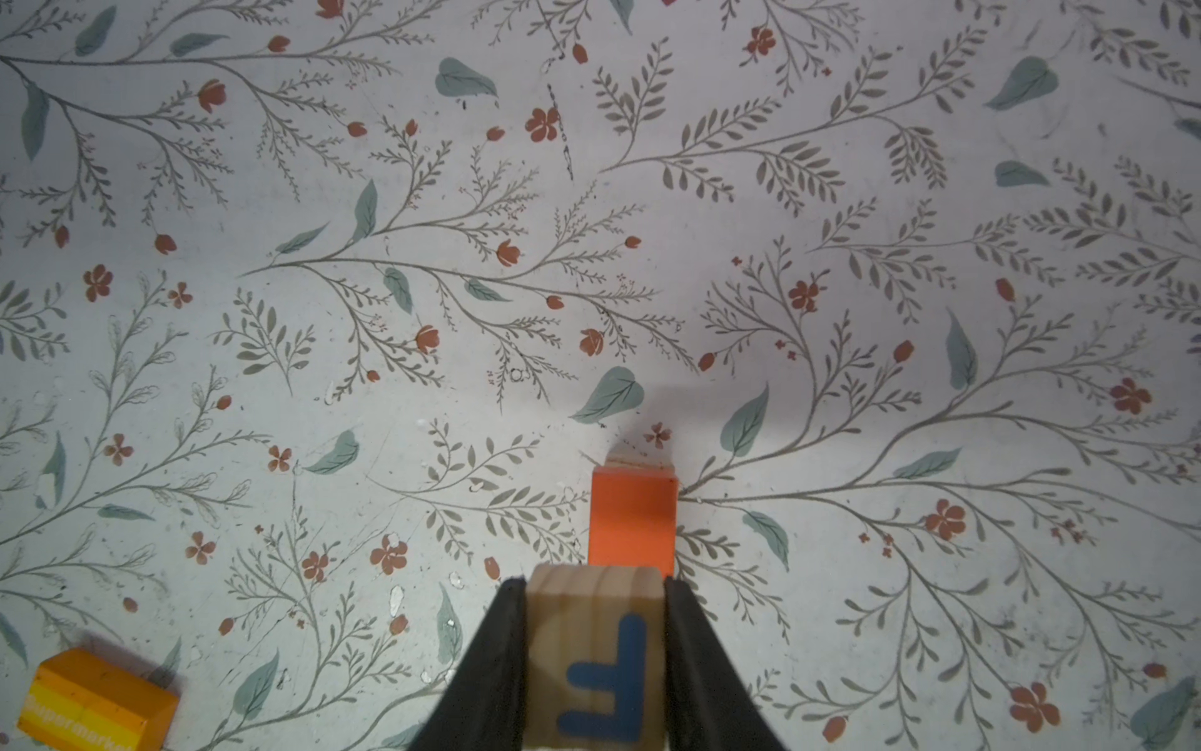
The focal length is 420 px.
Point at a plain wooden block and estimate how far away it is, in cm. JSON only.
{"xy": [594, 608], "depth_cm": 8.4}
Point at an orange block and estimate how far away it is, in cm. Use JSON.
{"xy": [631, 536], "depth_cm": 14.2}
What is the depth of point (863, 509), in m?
0.181
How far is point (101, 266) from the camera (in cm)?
21.1
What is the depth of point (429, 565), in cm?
19.1
